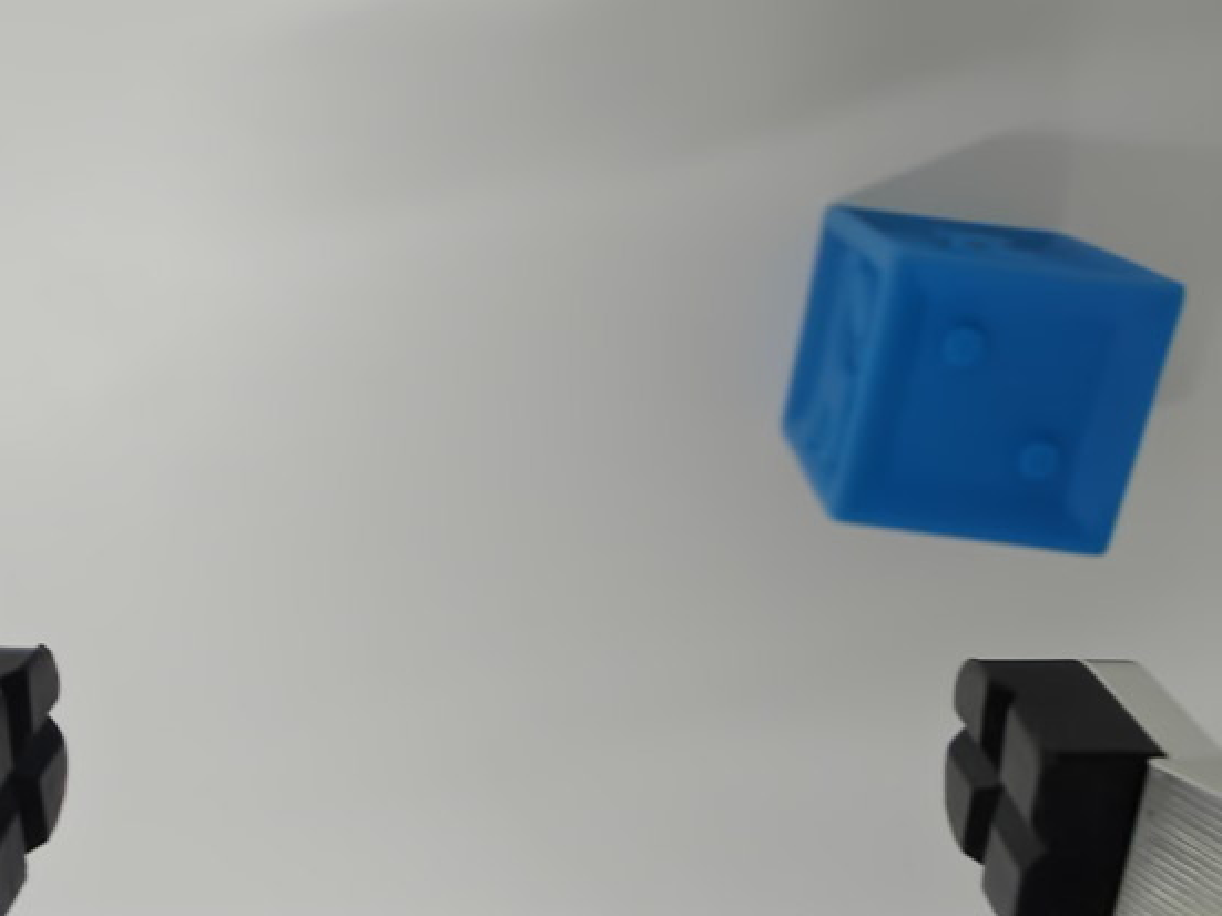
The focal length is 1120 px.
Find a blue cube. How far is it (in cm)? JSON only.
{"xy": [979, 373], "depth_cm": 20.9}
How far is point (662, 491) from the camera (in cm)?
27.1
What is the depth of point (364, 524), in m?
0.275
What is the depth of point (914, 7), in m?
0.238
